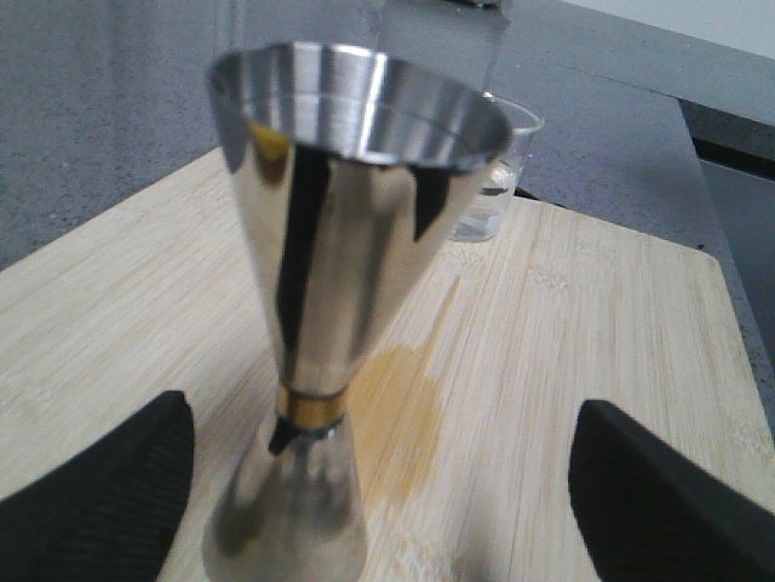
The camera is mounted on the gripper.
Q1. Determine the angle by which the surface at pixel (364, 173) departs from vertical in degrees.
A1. ~12 deg.

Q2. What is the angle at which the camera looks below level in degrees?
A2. ~36 deg.

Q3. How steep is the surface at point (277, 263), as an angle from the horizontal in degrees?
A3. ~76 deg.

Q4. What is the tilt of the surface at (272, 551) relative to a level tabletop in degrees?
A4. ~69 deg.

